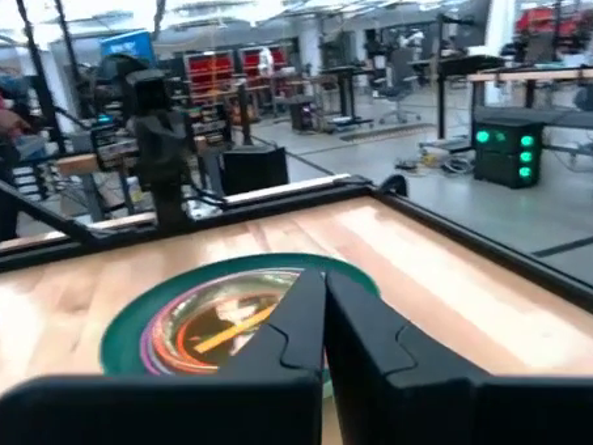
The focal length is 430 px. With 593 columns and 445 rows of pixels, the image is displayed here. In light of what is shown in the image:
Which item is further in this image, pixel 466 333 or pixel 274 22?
pixel 274 22

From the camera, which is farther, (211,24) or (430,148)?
(211,24)

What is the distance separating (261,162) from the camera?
282.5cm

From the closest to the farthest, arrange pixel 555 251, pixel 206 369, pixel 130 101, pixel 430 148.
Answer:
pixel 206 369 → pixel 130 101 → pixel 555 251 → pixel 430 148

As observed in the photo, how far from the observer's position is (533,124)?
323.4 cm

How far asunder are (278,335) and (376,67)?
5707mm

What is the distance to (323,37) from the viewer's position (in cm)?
538.0

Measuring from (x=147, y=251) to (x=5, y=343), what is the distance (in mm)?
253

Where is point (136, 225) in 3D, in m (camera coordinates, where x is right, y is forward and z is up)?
(-0.291, 0.761, -0.006)

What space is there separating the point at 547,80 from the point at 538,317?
127.97 inches

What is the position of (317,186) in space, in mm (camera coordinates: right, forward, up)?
(42, 864, 73)

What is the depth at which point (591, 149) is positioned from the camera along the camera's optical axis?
10.545ft

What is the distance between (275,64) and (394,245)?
515.0cm

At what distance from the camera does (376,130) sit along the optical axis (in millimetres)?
5341

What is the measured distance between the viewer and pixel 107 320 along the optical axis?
1.592 feet

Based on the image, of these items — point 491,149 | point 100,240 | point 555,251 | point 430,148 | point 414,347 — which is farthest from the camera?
point 430,148

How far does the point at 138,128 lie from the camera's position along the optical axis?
0.539m

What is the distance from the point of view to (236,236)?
0.701 metres

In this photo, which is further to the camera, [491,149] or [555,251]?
[491,149]

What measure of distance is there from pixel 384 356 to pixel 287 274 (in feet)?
1.245

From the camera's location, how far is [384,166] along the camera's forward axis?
13.348 ft

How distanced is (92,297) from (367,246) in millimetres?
376

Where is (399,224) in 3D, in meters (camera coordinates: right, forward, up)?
(0.160, 0.666, -0.003)
